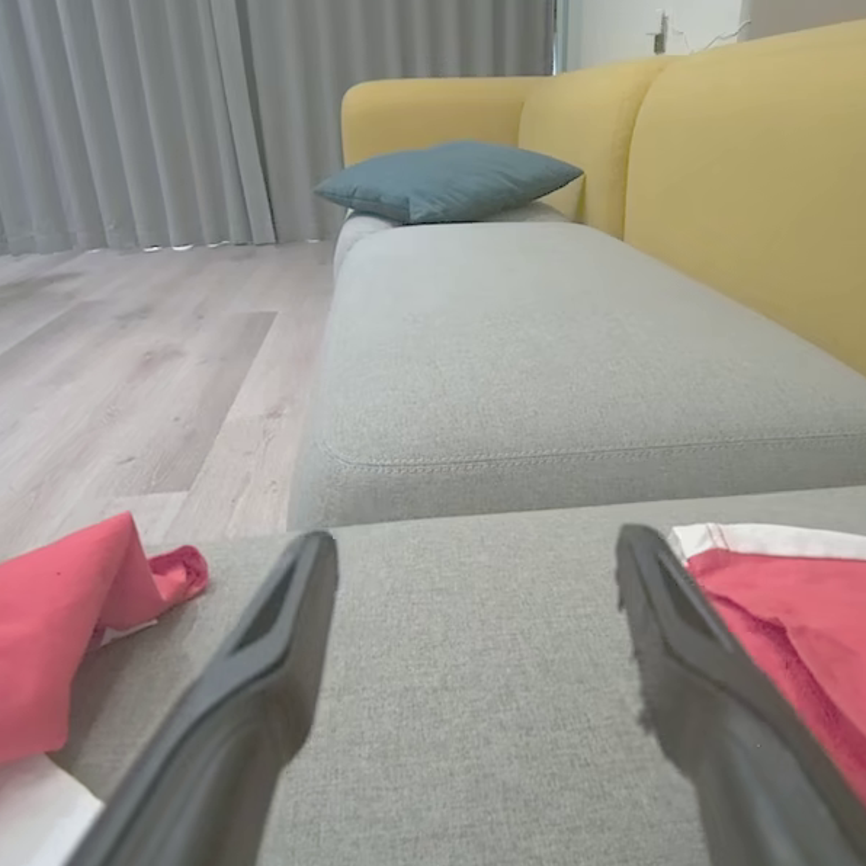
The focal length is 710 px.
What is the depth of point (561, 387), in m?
0.62
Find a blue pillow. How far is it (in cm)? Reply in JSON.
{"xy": [462, 179], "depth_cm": 156.9}
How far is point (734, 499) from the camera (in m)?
0.42
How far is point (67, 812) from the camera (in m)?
0.23
